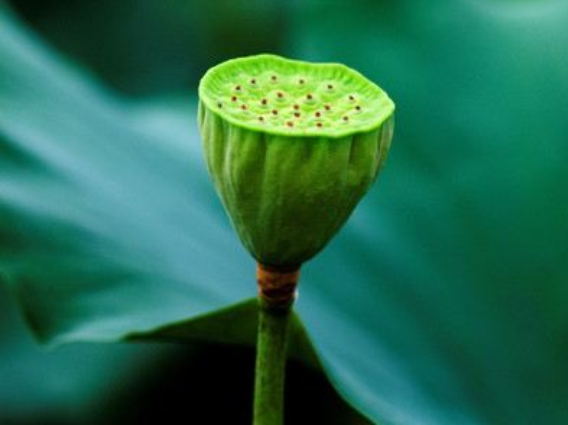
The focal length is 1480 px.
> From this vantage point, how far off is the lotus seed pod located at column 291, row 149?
58.1 cm
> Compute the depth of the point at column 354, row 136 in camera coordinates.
58.5 cm
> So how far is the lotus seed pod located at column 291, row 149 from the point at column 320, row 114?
2.8 cm
